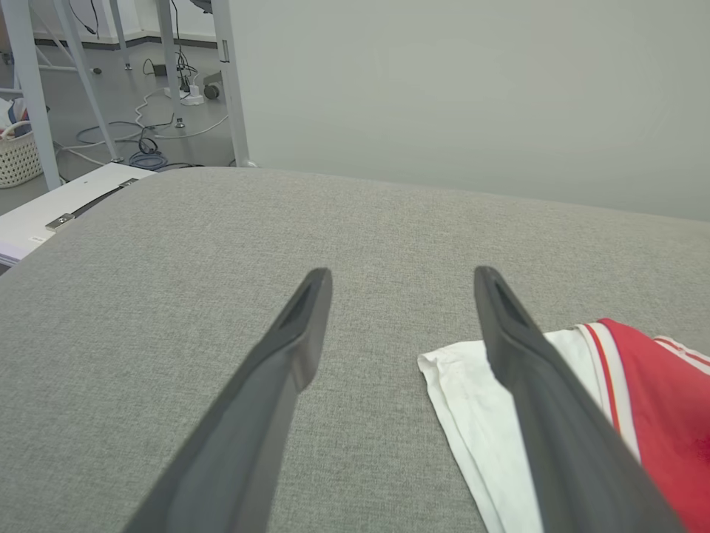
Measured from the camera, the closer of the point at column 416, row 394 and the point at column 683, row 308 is the point at column 416, row 394.
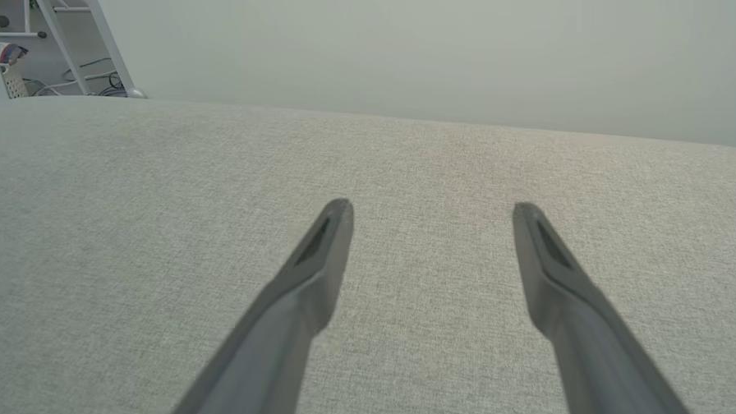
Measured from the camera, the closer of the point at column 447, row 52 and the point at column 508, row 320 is the point at column 508, row 320.
